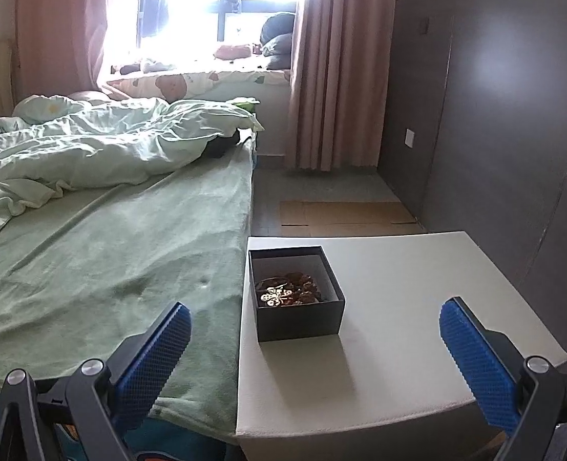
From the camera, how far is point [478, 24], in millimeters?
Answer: Somewhere near 816 millimeters.
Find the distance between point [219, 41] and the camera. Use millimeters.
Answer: It's 2342 millimeters away.
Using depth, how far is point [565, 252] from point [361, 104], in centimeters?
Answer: approx 144.9 centimeters
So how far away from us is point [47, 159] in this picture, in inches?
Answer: Roughly 26.7 inches.
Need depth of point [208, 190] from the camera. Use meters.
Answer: 0.738 meters, roughly.
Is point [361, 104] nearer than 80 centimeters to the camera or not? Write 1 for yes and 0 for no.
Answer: 0
